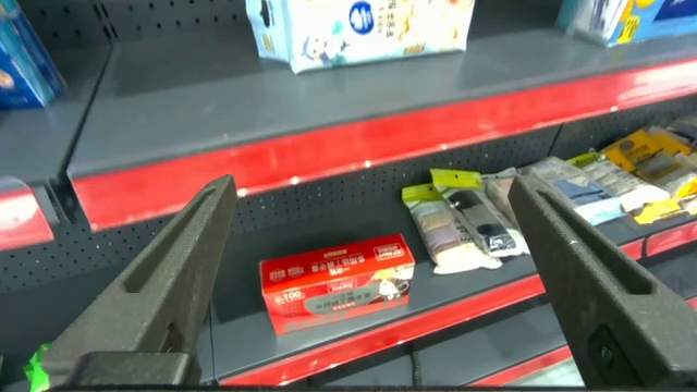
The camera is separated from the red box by 0.524 m.
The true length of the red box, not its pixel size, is 0.232 m.
